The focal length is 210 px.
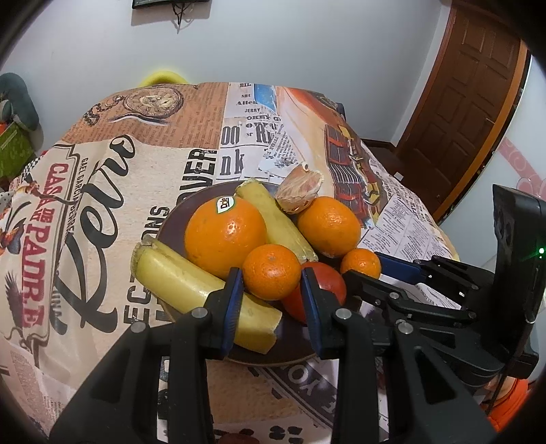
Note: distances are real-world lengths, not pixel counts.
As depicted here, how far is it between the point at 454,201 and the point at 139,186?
1.392m

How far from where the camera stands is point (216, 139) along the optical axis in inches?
12.39

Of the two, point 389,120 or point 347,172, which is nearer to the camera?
point 347,172

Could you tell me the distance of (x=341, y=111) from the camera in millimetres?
1199

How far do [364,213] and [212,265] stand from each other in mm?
211

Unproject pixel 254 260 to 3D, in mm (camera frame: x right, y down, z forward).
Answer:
(-10, 22, 112)

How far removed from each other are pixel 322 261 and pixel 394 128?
7.206ft

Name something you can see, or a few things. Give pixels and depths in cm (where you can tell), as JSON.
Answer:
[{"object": "printed newspaper-style cloth", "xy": [102, 205], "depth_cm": 18.2}, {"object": "brown door", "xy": [471, 102]}, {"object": "red tomato", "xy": [328, 283], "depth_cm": 14.0}, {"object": "peeled mandarin", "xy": [300, 191], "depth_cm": 17.2}, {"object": "dark plate", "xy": [171, 222], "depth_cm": 17.6}]

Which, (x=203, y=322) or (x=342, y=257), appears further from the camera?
(x=342, y=257)

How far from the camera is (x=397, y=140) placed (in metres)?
1.803

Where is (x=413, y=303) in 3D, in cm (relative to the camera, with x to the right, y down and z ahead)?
(8.6, 5.1, 10.2)

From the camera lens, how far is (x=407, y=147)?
171.3cm

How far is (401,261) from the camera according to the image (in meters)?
0.157

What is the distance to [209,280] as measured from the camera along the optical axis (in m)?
0.123

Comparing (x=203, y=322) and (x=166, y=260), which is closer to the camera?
(x=203, y=322)

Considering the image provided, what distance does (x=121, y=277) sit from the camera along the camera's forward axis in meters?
0.145

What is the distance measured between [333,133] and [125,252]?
39.2 centimetres

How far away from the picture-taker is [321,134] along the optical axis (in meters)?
0.358
